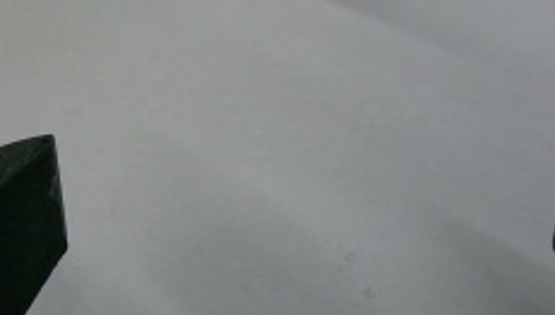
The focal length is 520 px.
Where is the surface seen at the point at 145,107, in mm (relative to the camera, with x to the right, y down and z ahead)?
(-36, -14, 142)

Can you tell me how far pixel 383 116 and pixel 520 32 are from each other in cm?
5.0

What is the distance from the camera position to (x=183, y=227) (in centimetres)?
12.3

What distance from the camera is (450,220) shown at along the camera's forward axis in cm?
12.0

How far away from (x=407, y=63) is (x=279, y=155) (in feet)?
0.15

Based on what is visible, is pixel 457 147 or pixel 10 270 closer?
pixel 10 270

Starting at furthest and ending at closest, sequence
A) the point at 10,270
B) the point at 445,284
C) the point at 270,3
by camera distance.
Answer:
1. the point at 270,3
2. the point at 445,284
3. the point at 10,270

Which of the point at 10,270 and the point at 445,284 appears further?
the point at 445,284

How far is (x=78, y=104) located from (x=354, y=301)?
90 millimetres

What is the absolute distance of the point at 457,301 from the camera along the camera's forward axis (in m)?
0.11

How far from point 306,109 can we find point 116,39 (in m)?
0.06

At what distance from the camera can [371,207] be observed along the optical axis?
0.12 m

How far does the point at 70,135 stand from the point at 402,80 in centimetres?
9.1

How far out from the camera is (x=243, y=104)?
0.460ft

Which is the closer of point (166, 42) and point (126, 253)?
point (126, 253)

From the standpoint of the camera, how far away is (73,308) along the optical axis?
0.12 meters

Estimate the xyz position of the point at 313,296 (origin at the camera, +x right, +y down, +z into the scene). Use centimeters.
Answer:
(0.8, 2.9, 11.3)

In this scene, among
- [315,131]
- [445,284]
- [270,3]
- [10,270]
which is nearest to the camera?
[10,270]

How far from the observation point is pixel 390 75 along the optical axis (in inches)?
5.61

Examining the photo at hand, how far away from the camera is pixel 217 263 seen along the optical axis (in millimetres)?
118

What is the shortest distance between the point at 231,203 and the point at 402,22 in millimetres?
74

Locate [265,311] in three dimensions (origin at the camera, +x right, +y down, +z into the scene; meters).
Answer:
(-0.003, 0.032, 0.112)

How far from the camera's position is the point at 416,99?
13.8 centimetres
